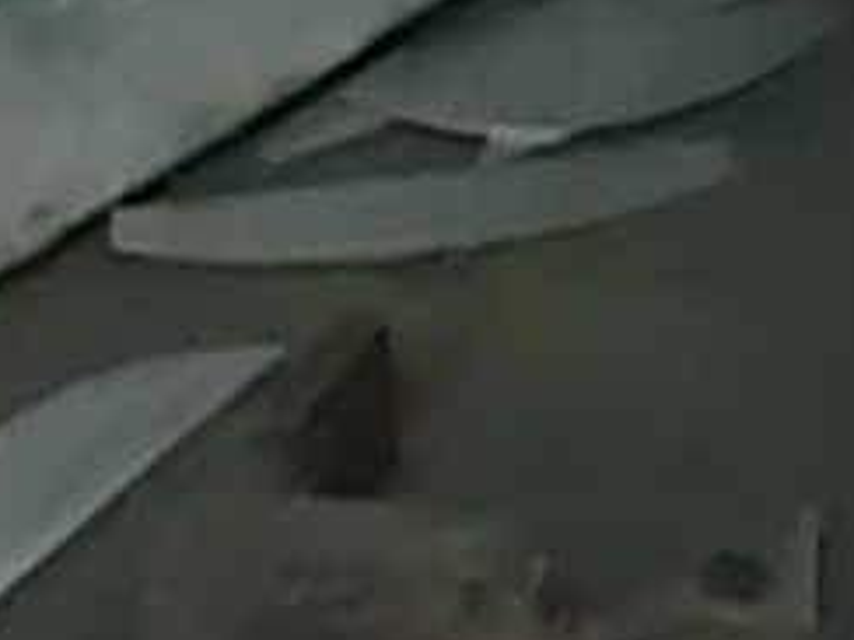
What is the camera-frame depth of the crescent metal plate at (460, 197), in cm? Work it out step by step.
Opposite edges: (114, 250), (731, 174)
Real size parallel to the image plane ≈ 16.1 cm
Size in the image = √((731 - 114)² + (250 - 174)²) = 622 px
Focal length ≈ 2670 px
Depth = focal length · real size / size in the image = 2670 · 16.1 / 622 = 69.1 cm
